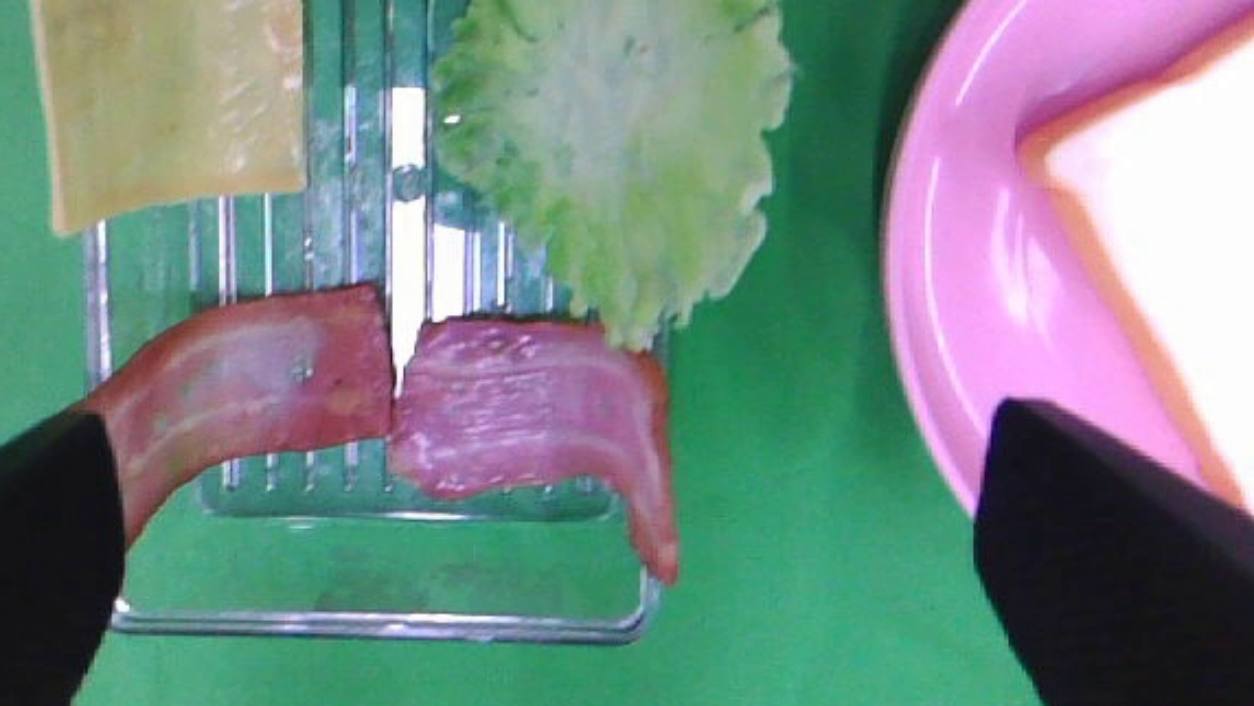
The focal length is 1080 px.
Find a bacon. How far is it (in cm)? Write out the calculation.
Pixel: (268, 376)
Endpoints: (209, 312), (266, 450)
Span in the image = √((266 - 209)² + (450 - 312)²) = 149 px
Physical span ≈ 4.1 cm
Depth = focal length · physical span / span in the image = 1080 · 4.1 / 149 = 29.7 cm
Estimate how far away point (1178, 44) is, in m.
0.275
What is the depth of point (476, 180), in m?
0.289
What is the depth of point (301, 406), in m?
0.294
